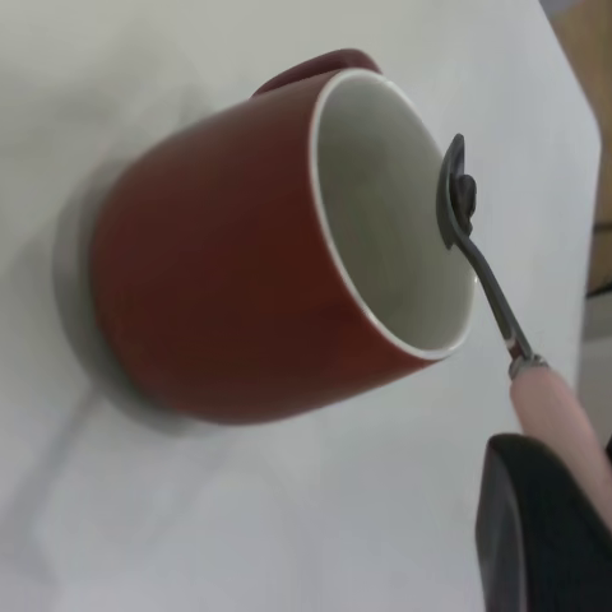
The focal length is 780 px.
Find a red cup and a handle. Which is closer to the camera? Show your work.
Red cup: pixel (277, 277), depth ≈ 18.8 cm
Handle: pixel (344, 58), depth ≈ 25.1 cm
Compare the depths: 18.8 < 25.1
Answer: red cup
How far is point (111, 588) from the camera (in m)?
0.219
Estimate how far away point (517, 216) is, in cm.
52.7
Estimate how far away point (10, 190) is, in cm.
22.6
